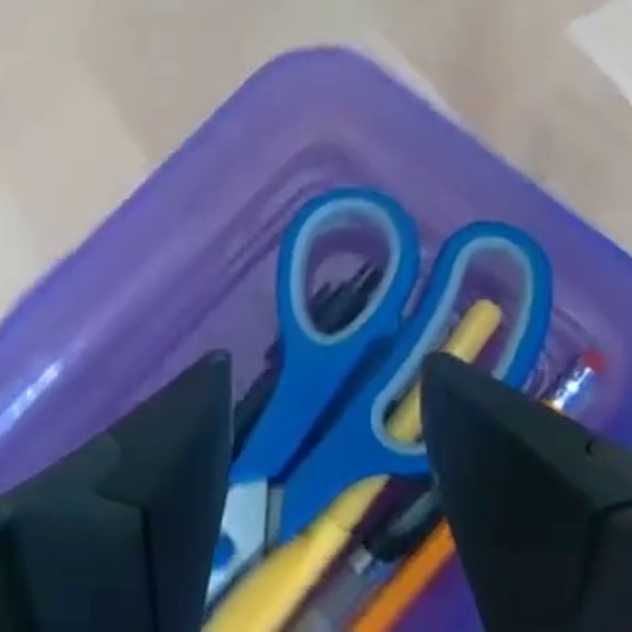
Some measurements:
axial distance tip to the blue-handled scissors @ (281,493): 40 mm
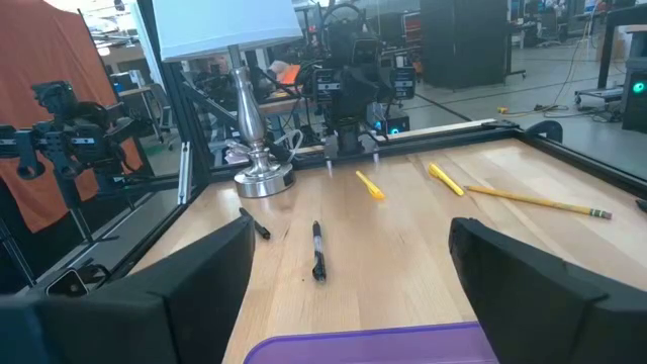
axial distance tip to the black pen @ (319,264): 243 mm
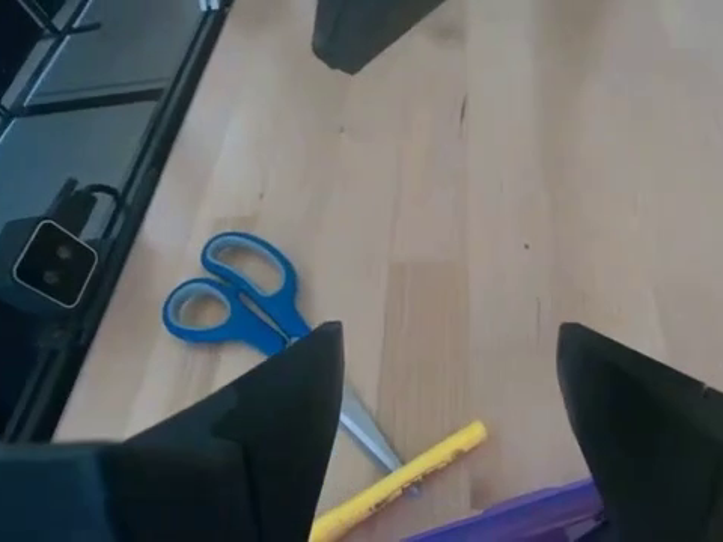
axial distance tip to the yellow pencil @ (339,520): 61 mm
